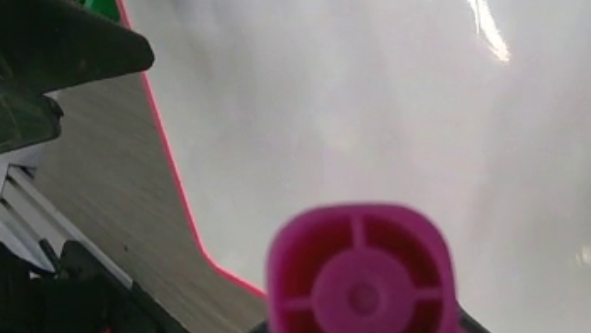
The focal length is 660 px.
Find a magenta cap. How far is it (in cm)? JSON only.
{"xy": [360, 283], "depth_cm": 6.3}
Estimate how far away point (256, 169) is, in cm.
36.6
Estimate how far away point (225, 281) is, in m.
0.497
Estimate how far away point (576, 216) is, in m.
0.223
